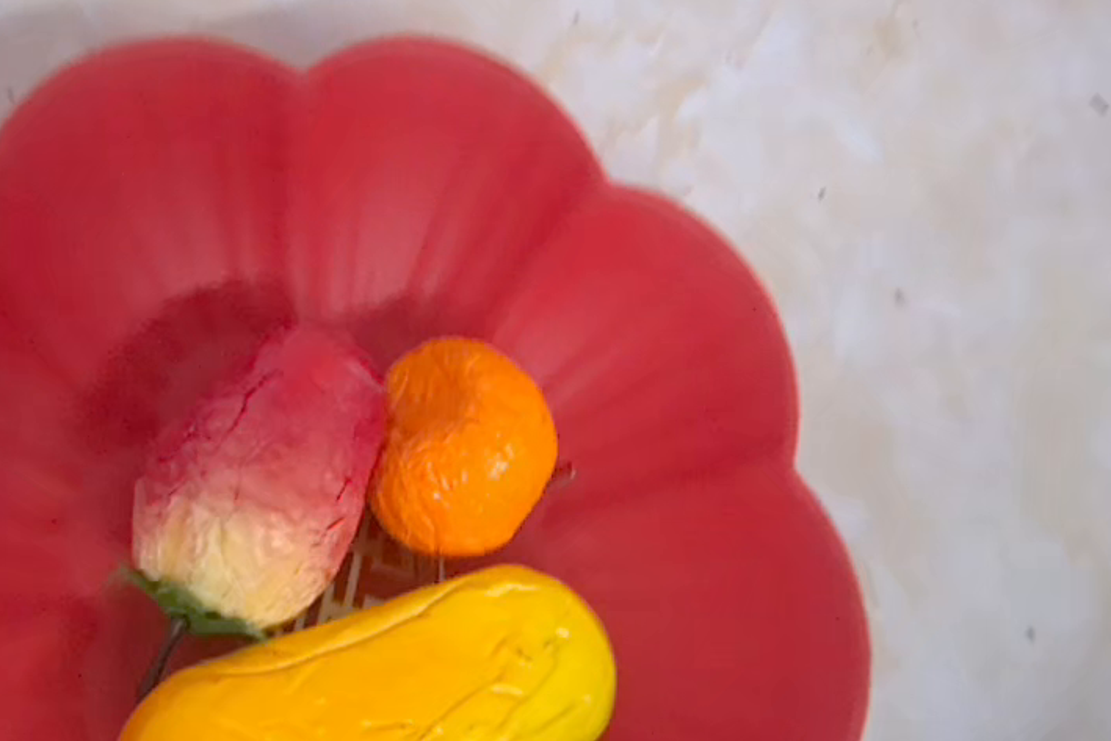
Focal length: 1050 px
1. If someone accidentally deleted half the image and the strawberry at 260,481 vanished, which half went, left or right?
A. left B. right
A
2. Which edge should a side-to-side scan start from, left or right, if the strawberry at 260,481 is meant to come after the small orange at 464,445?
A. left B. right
B
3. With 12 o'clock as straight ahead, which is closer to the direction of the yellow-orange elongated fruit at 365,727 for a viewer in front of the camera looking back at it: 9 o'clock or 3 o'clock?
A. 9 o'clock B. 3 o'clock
B
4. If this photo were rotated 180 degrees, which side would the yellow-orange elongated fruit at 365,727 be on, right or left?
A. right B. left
A
